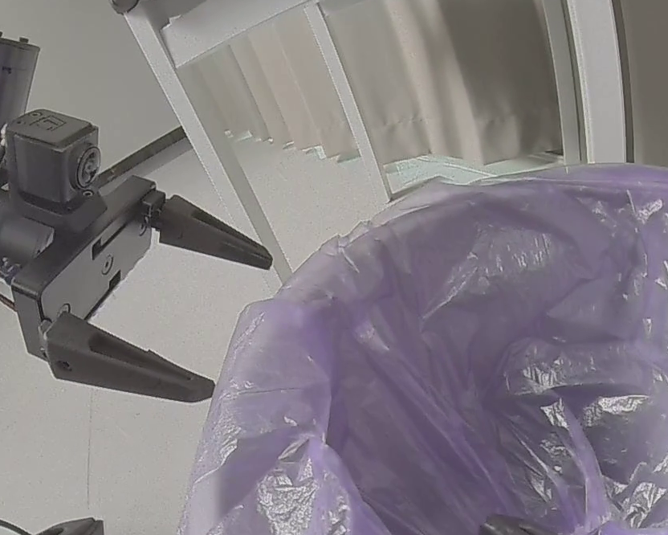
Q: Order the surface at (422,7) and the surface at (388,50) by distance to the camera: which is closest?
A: The surface at (422,7).
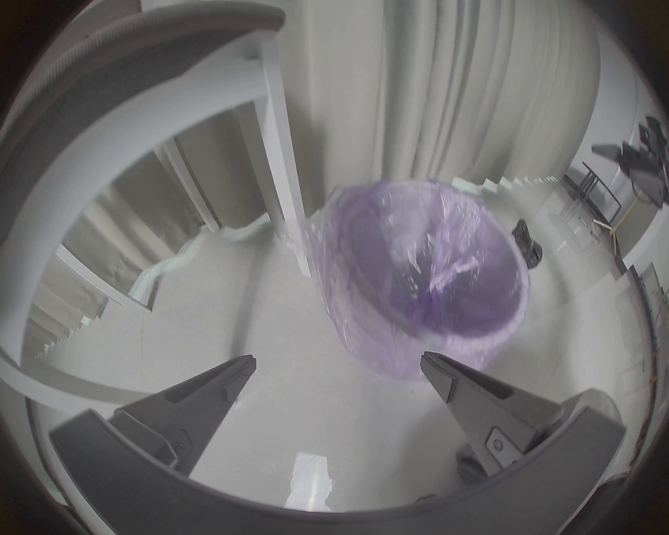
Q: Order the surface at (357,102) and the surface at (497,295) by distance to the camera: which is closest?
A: The surface at (497,295).
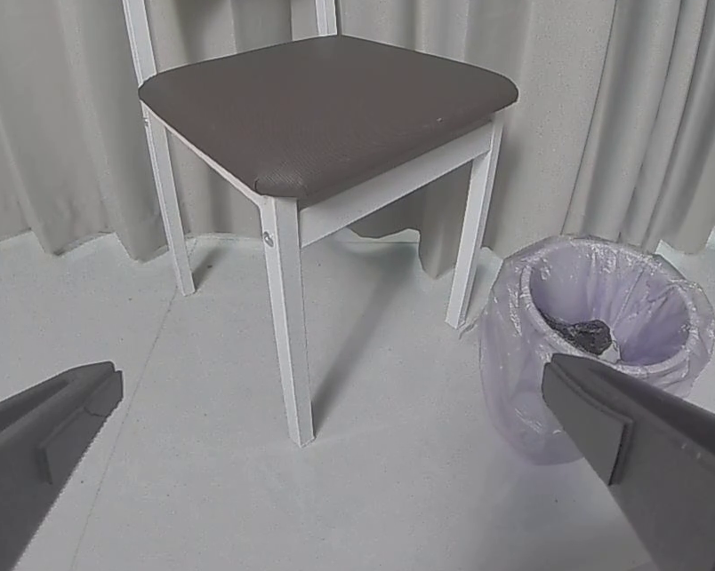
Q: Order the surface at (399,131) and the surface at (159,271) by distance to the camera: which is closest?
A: The surface at (399,131).
